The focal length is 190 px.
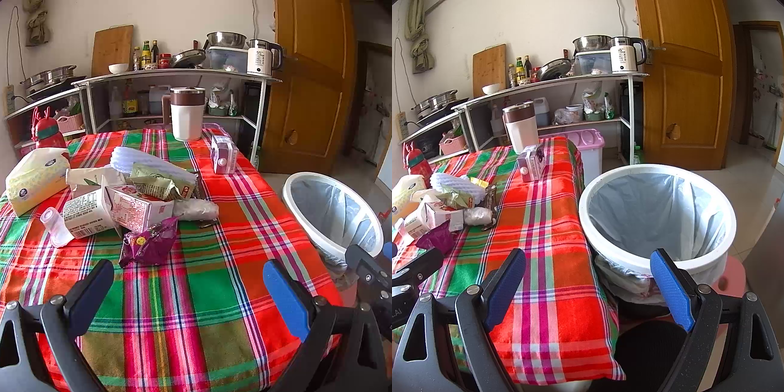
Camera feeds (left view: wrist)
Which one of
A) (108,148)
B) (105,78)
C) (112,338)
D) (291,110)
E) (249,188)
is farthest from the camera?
(291,110)

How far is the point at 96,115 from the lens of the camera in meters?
0.942

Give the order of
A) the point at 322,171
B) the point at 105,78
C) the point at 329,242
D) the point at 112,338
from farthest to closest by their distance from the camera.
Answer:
the point at 322,171, the point at 105,78, the point at 329,242, the point at 112,338

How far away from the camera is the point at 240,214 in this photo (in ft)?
0.834

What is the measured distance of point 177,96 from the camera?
398 millimetres

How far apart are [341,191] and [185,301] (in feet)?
1.387

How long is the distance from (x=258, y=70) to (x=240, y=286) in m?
1.067

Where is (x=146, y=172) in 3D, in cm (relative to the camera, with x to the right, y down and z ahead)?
(-6.1, -3.0, 22.2)

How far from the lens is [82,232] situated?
18.8 cm

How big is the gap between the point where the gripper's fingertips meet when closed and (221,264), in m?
0.074

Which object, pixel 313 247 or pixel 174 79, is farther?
pixel 174 79

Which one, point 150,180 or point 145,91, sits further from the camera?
point 145,91

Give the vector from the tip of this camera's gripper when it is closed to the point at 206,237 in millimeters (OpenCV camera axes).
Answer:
(19, 7, 89)

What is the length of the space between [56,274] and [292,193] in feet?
1.386

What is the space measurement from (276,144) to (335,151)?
64.5 centimetres

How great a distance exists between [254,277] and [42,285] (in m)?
0.237

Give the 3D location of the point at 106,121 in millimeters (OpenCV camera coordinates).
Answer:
(-614, -530, 1111)

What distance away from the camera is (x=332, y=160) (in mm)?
1330

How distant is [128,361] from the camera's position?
98mm

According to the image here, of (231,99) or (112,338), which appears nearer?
(112,338)

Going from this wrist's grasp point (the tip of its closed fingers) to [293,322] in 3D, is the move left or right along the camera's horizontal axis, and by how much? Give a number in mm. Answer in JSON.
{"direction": "right", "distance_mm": 52}

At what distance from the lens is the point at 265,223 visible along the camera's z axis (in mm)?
243

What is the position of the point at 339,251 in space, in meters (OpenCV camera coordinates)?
(0.203, 0.074, 0.193)

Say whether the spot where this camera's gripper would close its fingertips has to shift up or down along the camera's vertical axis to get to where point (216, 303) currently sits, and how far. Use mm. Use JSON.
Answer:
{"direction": "down", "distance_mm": 57}

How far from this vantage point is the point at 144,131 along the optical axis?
1.641 feet

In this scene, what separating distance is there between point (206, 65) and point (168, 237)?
4.303ft

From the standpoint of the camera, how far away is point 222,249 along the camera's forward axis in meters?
0.202
